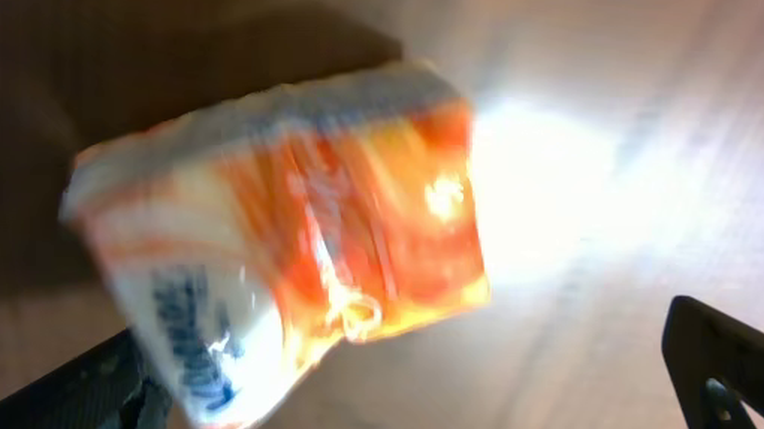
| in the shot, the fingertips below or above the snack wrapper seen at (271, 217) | below |
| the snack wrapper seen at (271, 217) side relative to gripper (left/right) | left |
